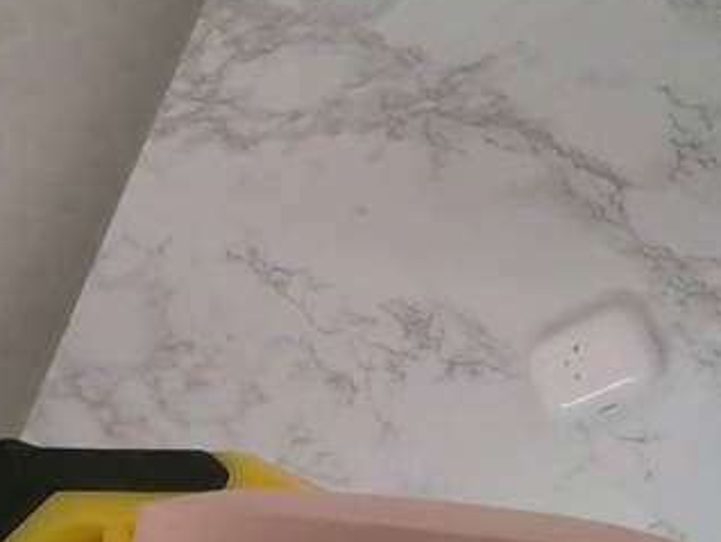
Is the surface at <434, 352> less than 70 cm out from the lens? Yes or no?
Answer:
yes
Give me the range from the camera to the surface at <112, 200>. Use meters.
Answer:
0.779 m or so.
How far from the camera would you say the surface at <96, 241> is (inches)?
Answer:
Approximately 30.5 in.
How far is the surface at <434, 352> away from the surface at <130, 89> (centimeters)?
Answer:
The distance is about 42.1 cm.
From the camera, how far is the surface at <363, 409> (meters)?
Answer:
That's 0.507 m.
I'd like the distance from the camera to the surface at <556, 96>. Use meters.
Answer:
Maybe 0.512 m.
